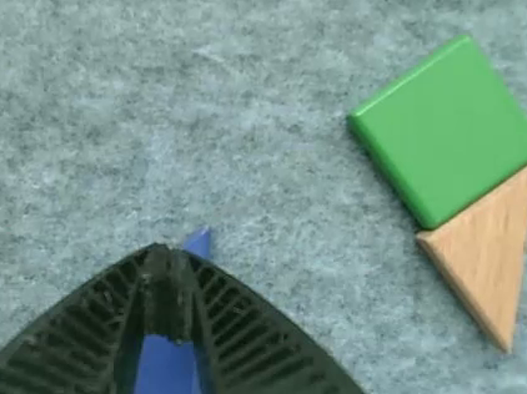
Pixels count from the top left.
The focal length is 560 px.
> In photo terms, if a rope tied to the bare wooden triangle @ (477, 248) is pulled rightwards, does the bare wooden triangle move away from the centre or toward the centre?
away from the centre
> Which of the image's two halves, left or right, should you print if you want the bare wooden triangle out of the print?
left
